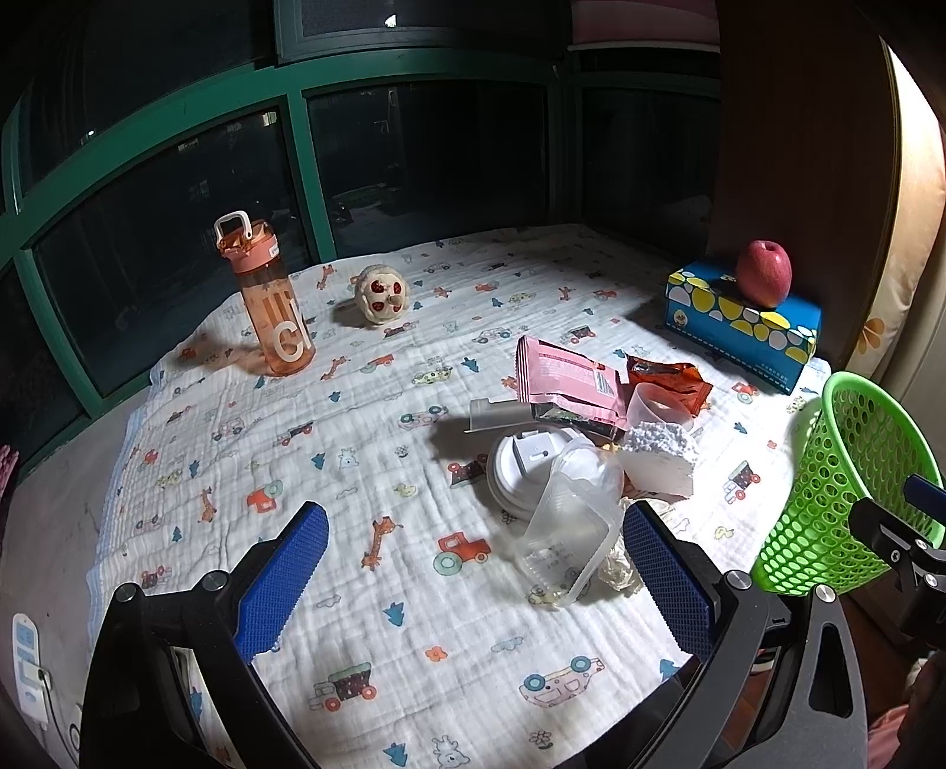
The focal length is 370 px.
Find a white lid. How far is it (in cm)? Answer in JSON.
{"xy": [520, 458], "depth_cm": 29.6}
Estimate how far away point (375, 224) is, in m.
0.653
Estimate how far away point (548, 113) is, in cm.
67.1
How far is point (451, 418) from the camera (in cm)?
37.8
